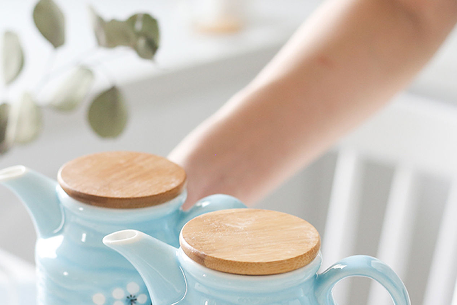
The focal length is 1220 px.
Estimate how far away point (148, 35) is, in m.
0.82
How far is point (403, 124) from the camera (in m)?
1.38
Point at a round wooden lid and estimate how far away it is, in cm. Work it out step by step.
Location: (250, 242)
Edge pixels: (180, 238), (319, 244)
Apparent span = √((319 - 180)² + (244 - 238)²) = 139 px
True span ≈ 7.1 cm
Distance = focal length × true span / apparent span = 1220 × 7.1 / 139 = 62.3 cm
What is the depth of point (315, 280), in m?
0.63
